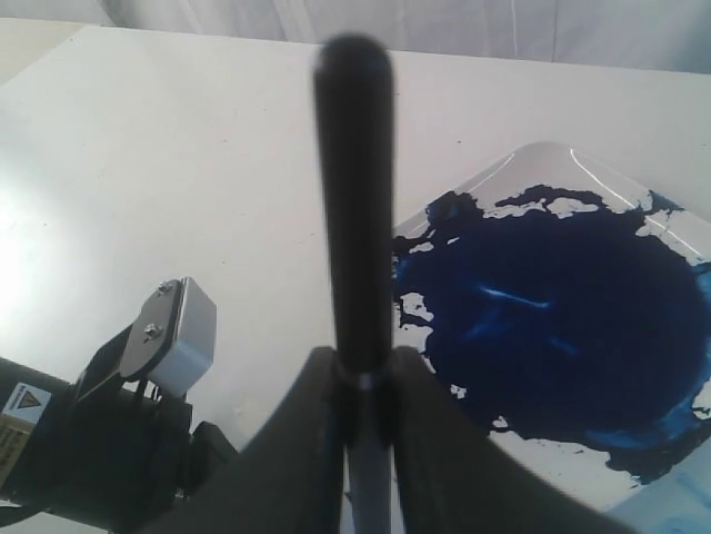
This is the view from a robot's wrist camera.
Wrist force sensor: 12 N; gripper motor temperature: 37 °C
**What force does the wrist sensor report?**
12 N

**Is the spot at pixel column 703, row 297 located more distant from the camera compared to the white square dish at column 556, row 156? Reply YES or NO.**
NO

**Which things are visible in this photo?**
A dark upright handle held by a gripper, a tray with blue paint, a pale tabletop and part of a black mechanical device are visible.

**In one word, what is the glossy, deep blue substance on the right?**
Paint

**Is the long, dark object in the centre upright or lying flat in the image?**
Upright in the image

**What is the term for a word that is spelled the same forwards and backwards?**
A palindrome

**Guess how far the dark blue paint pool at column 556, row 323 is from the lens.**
37.1 cm

